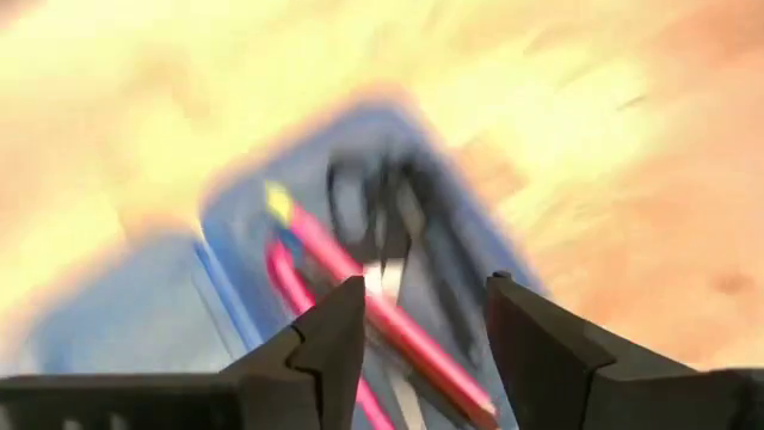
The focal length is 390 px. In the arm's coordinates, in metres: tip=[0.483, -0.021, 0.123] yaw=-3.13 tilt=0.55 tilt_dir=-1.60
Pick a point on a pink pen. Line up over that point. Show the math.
Pink pen: at (382, 323)
Going straight down, the gripper lands at: (399, 292)
Offset right in the picture ≈ -0.010 m
Offset up in the picture ≈ -0.017 m
Picture right, in the arm's axes = (cos(yaw), sin(yaw)) = (cos(-3.13), sin(-3.13)) = (-1.000, -0.012)
Picture up, in the arm's axes = (-sin(yaw), cos(yaw)) = (0.012, -1.000)
Move = offset right * picture right + offset up * picture up = -0.010 * (-1.000, -0.012) + (-0.017) * (0.012, -1.000) = (0.010, 0.017) m
Goal = tip + move = (0.483, -0.021) + (0.010, 0.017) = (0.493, -0.004) m
Distance to move = sqrt(0.010^2 + 0.017^2) = 0.01972 m
Lined up before the move (within 0.02 m)? 0.01972 < 0.02, so yes
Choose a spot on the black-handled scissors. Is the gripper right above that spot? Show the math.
Black-handled scissors: at (382, 221)
Going straight down, the gripper lands at: (399, 292)
Offset right in the picture ≈ -0.010 m
Offset up in the picture ≈ 0.041 m
Picture right, in the arm's axes = (cos(yaw), sin(yaw)) = (cos(-3.13), sin(-3.13)) = (-1.000, -0.012)
Picture up, in the arm's axes = (-sin(yaw), cos(yaw)) = (0.012, -1.000)
Move = offset right * picture right + offset up * picture up = -0.010 * (-1.000, -0.012) + 0.041 * (0.012, -1.000) = (0.010, -0.041) m
Goal = tip + move = (0.483, -0.021) + (0.010, -0.041) = (0.493, -0.062) m
Distance to move = sqrt(0.010^2 + (-0.041)^2) = 0.042 m
Lined up (within 0.02 m)? 0.042 >= 0.02, so no
